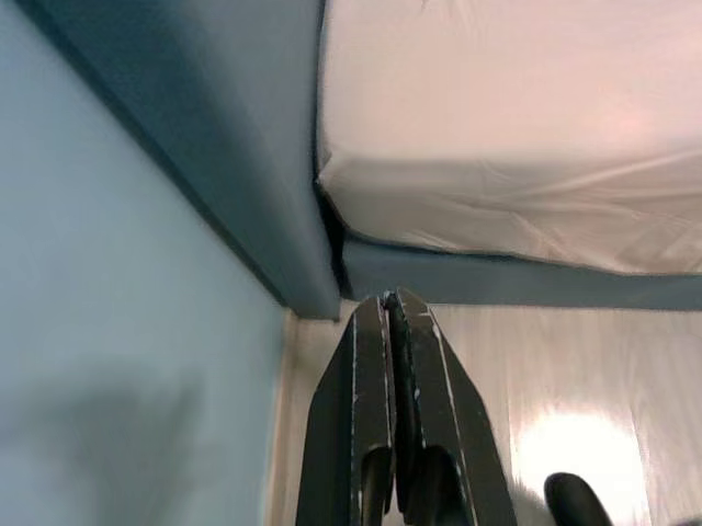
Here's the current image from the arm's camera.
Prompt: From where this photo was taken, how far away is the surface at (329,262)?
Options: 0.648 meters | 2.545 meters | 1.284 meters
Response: 0.648 meters

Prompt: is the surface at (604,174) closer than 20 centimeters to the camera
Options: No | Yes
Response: No

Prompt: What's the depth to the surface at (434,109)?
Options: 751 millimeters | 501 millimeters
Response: 501 millimeters

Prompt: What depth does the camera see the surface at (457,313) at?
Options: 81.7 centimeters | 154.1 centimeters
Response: 81.7 centimeters

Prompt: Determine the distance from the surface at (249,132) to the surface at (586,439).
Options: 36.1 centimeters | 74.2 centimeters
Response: 74.2 centimeters

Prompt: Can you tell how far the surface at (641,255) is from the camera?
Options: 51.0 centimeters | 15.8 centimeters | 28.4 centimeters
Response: 51.0 centimeters

